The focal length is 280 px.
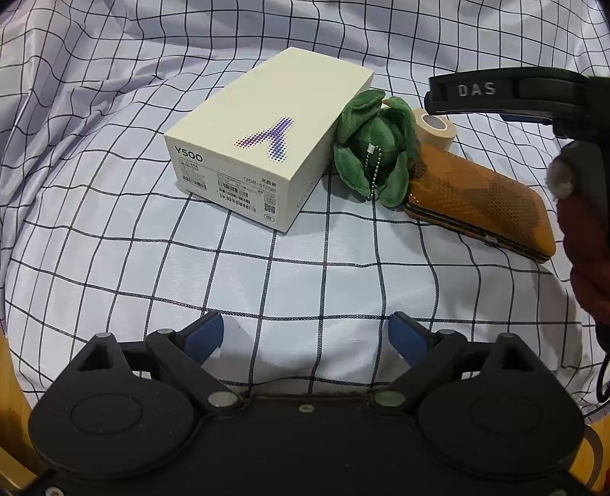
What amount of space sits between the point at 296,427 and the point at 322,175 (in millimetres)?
195

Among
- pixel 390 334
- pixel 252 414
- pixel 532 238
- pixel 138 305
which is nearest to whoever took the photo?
pixel 252 414

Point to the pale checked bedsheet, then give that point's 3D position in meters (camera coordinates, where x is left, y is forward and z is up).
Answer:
[305, 267], at (0.002, 0.180, -0.011)

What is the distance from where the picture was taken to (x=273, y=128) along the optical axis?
0.164m

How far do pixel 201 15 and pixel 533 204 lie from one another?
436 millimetres

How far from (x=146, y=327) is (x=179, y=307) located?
26 millimetres

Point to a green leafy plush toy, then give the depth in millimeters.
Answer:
[376, 153], 181 millimeters

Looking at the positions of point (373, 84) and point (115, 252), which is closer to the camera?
point (115, 252)

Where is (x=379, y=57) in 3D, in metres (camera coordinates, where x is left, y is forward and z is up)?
(-0.099, 0.319, 0.265)

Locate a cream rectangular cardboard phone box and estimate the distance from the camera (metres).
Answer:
(267, 137), 0.159 metres

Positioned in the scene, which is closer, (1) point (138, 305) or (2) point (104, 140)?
(1) point (138, 305)

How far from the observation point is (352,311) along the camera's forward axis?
0.157m

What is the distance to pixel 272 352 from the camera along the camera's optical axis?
0.147 metres

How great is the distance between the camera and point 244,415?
2.13 inches

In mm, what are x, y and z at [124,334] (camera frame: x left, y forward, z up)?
(118, 148, -55)

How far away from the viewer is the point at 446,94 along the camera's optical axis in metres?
0.103

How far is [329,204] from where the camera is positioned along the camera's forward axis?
0.678ft

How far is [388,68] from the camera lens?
12.91 inches

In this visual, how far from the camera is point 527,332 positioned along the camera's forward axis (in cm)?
16.1

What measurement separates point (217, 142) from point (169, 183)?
0.077 metres

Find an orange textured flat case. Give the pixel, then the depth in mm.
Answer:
(480, 195), 195 mm
